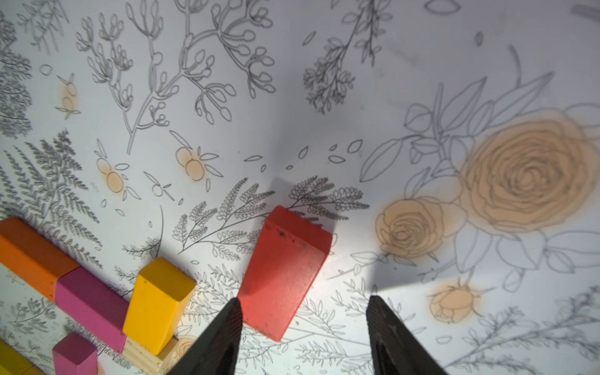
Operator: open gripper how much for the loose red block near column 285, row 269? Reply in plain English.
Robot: For the loose red block near column 285, row 269, the width is 2.9 cm.
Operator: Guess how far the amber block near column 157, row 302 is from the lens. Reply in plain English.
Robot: From the viewpoint of this photo, the amber block near column 157, row 302 is 12.1 cm away.
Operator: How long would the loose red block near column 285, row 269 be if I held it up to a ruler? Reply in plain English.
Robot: The longest measurement of the loose red block near column 285, row 269 is around 5.9 cm.
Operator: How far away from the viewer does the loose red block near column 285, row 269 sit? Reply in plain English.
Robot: The camera sees the loose red block near column 285, row 269 at a depth of 9.2 cm.
